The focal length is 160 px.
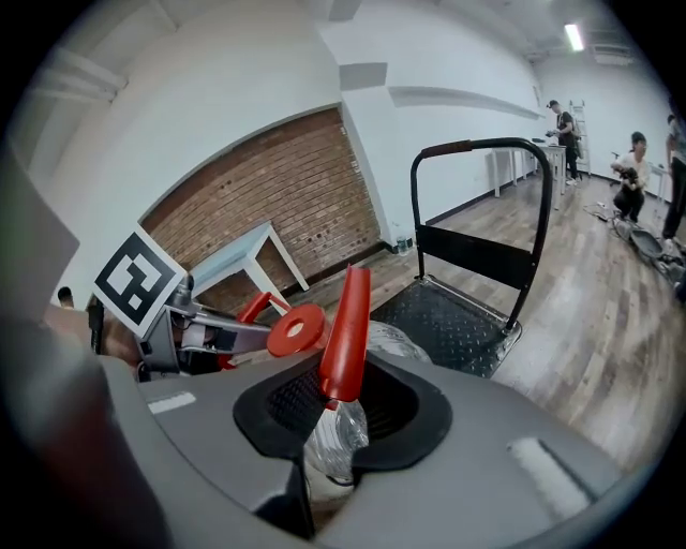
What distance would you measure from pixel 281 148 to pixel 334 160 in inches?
17.44

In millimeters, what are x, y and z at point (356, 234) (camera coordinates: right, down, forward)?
(114, -361, 1523)

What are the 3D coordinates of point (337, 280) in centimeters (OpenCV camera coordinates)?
(-6.9, 8.1, 150.1)

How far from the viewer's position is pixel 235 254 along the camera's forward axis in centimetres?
59.7

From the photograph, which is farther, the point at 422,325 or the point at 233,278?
the point at 233,278

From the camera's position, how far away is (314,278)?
157.2 cm

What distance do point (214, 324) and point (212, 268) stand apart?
64.4 centimetres

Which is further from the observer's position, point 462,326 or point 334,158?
point 334,158

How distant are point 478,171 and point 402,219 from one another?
1.511 m

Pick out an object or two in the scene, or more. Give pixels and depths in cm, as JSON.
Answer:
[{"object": "brick wall", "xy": [268, 182], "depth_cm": 112.5}]

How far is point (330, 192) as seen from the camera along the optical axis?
1295 mm

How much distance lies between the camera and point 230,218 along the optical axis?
1.146m

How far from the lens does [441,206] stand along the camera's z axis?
1626 millimetres

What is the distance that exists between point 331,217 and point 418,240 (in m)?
0.890

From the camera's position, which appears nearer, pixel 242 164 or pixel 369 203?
pixel 242 164

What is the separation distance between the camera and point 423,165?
4.499 ft

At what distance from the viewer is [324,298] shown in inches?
53.23

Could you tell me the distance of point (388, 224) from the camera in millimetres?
1356
